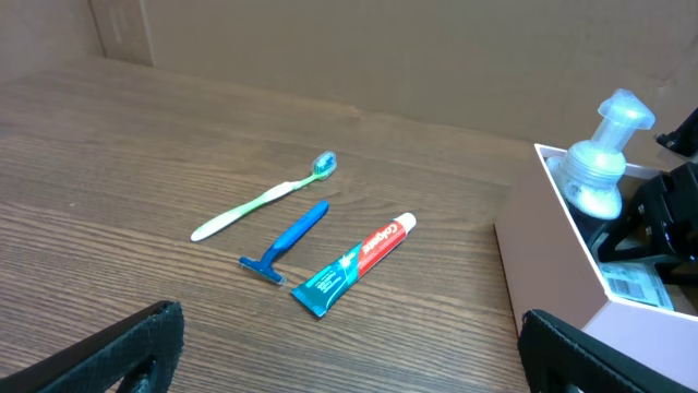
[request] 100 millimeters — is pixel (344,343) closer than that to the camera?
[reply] No.
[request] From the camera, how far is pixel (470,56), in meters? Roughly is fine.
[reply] It's roughly 0.53 meters from the lens.
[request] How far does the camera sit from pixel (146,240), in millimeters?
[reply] That's 309 millimeters.
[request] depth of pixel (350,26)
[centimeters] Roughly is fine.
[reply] It's roughly 54 centimeters from the lens.
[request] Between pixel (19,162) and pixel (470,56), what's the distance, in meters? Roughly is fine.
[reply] Approximately 0.58 meters.
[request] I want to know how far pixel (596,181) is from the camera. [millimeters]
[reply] I'd estimate 270 millimeters.
